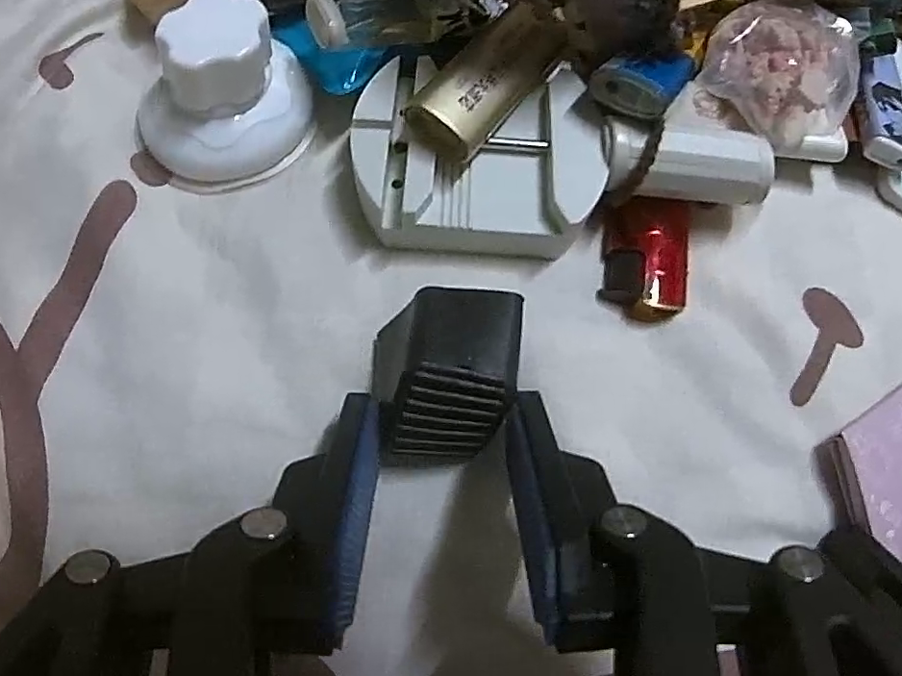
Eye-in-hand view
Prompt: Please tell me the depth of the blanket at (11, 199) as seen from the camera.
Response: It's about 13.5 cm away.

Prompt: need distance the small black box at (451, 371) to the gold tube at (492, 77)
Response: Best guess: 7.1 cm.

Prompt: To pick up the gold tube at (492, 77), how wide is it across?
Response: Looks like 1.9 cm.

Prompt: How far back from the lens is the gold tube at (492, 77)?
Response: It's 13.6 cm away.

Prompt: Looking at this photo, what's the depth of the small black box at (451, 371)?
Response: The depth is 10.9 cm.

